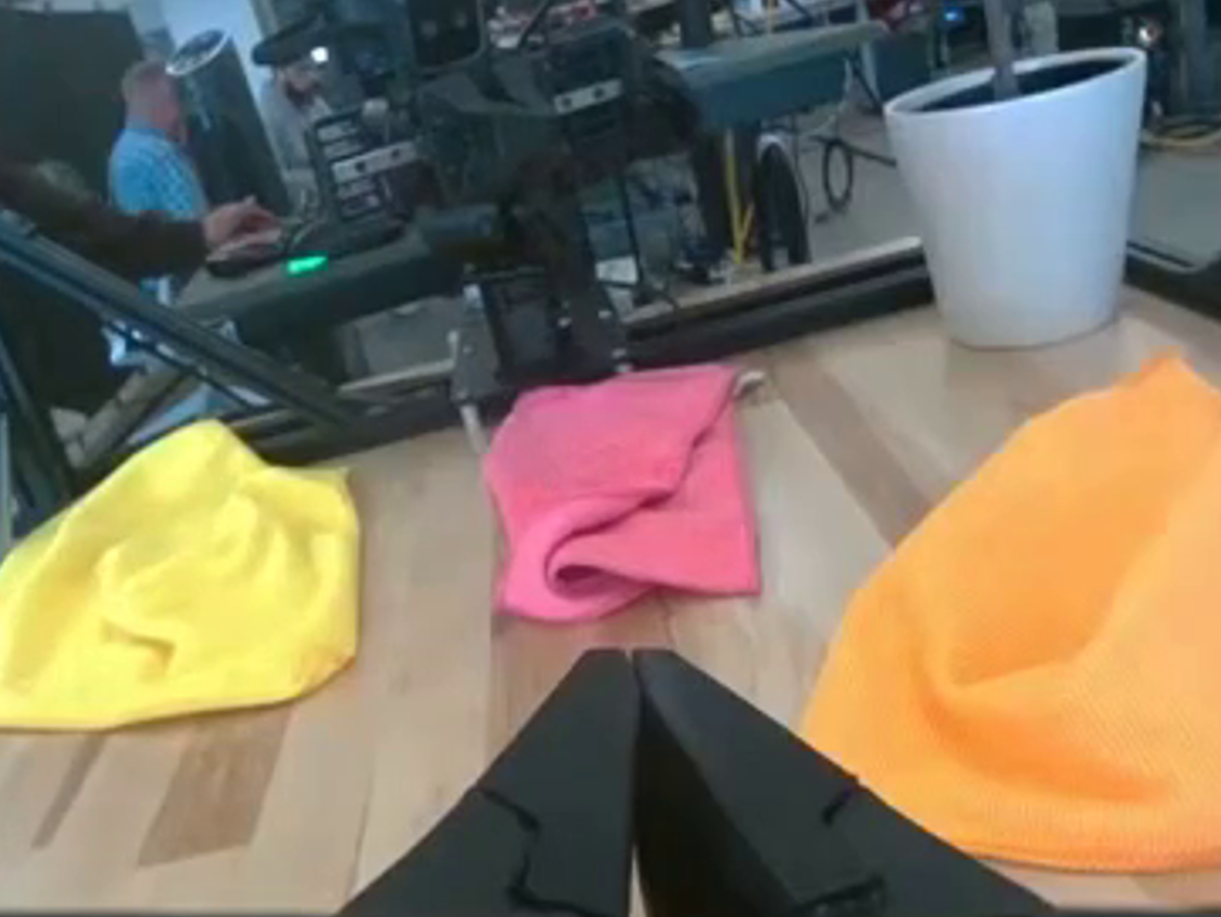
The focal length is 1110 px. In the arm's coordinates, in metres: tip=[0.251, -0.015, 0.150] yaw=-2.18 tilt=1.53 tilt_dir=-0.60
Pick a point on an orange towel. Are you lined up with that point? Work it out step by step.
Orange towel: pixel (1188, 658)
Where the gripper would land if lowered straight down: below the image
Offset right in the image ≈ 0.146 m
Offset up in the image ≈ 0.166 m
Image right, in the arm's axes = (cos(yaw), sin(yaw)) = (cos(-2.18), sin(-2.18)) = (-0.572, -0.820)
Image up, in the arm's axes = (-sin(yaw), cos(yaw)) = (0.820, -0.572)
Move = offset right × image right + offset up × image up = 0.146 × (-0.572, -0.820) + 0.166 × (0.820, -0.572) = (0.053, -0.215) m
Goal = tip + move = (0.251, -0.015) + (0.053, -0.215) = (0.304, -0.230) m
Distance to move = √(0.053² + (-0.215)²) = 0.221 m
Lined up (within 0.02 m)? 0.221 ≥ 0.02, so no
